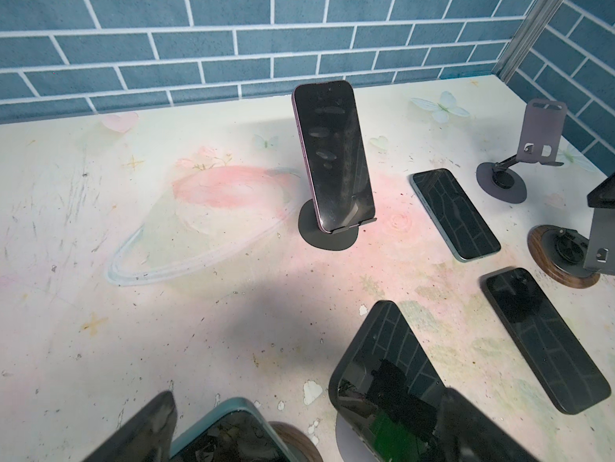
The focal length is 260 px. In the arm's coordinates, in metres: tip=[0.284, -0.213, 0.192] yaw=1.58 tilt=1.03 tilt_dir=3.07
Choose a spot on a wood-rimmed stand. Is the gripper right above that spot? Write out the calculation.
Wood-rimmed stand: pixel (290, 433)
Spot straight below the gripper: (277, 418)
Gap right in the image ~ 0.013 m
Gap up in the image ~ -0.011 m
Image right, in the arm's axes = (cos(yaw), sin(yaw)) = (cos(1.58), sin(1.58)) = (-0.009, 1.000)
Image up, in the arm's axes = (-sin(yaw), cos(yaw)) = (-1.000, -0.009)
Move = gap right * image right + gap up * image up = 0.013 * (-0.009, 1.000) + (-0.011) * (-1.000, -0.009) = (0.011, 0.013) m
Goal = tip + move = (0.284, -0.213) + (0.011, 0.013) = (0.295, -0.200) m
Distance to move = sqrt(0.011**2 + 0.013**2) = 0.017 m
Lined up (within 0.02 m)? 0.017 < 0.02, so yes
